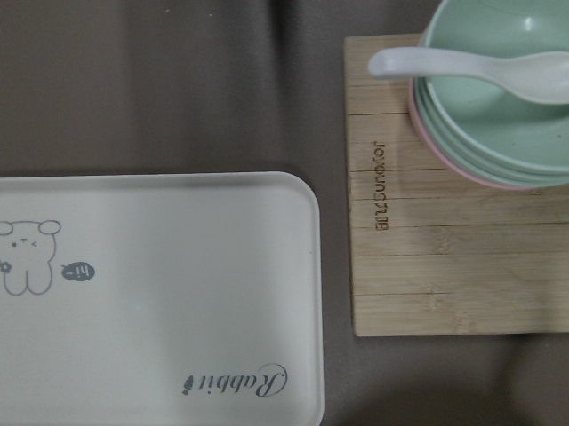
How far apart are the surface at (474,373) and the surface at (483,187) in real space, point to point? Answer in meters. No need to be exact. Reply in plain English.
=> Taking depth into account, the surface at (474,373) and the surface at (483,187) are 0.15m apart.
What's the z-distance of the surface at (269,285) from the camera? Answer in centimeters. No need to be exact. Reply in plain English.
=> The surface at (269,285) lies at roughly 34cm from the camera.
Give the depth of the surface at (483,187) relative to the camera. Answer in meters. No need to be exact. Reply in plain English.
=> From the lens, the surface at (483,187) is about 0.32m away.
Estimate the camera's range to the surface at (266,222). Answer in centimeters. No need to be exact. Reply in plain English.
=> Looking through the camera, the surface at (266,222) is about 34cm away.
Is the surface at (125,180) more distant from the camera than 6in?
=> yep
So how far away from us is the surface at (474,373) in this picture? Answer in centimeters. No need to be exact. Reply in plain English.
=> The distance from the camera to the surface at (474,373) is 34cm.
